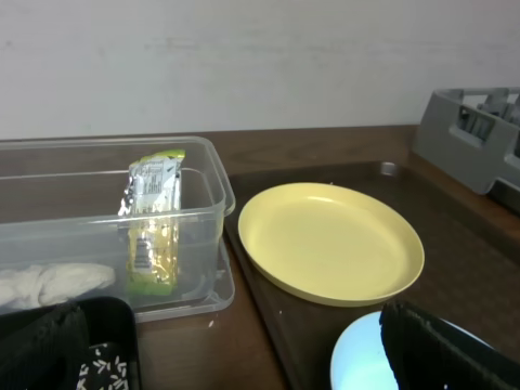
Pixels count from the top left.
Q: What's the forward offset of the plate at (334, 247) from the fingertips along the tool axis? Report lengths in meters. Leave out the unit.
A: 0.234
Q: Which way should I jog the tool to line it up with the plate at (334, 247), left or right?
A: right
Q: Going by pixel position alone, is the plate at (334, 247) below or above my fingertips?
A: above
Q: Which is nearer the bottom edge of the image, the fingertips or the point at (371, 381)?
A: the point at (371, 381)
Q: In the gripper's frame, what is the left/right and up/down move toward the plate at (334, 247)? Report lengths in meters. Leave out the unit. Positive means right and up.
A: [0.106, -0.136]
